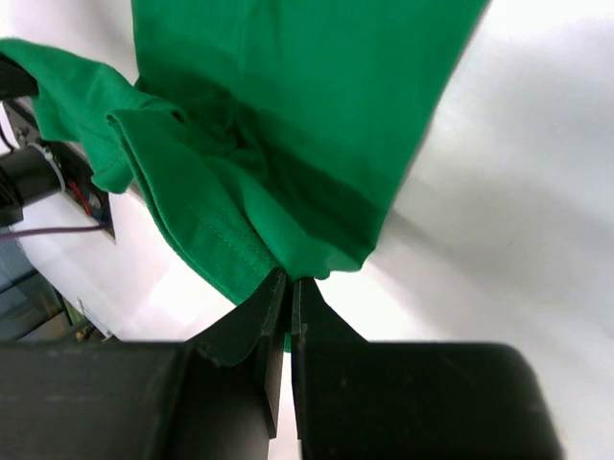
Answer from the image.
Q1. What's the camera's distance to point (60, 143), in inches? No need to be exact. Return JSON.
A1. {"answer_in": 17}

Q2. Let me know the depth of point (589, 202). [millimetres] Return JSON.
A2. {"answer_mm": 153}

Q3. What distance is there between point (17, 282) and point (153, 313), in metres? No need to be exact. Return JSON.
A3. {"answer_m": 4.29}

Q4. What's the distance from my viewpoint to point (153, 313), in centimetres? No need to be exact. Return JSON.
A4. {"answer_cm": 55}

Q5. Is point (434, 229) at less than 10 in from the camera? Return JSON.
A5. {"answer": true}

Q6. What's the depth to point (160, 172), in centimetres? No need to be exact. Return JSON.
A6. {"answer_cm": 16}

